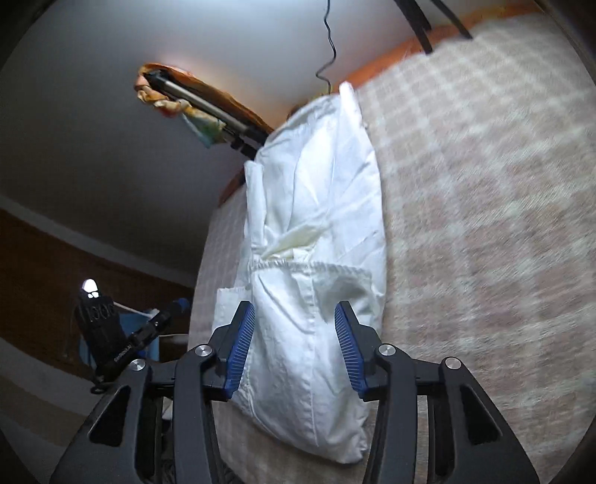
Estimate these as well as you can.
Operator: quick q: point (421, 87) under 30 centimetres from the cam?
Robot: Yes.
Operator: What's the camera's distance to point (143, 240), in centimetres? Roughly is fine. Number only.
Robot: 113
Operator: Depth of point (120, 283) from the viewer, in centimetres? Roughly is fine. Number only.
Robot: 130
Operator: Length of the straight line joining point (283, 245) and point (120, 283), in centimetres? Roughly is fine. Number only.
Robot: 167
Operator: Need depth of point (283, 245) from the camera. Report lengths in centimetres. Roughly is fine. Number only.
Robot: 24
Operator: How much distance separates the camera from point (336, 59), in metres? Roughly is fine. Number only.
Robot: 0.29
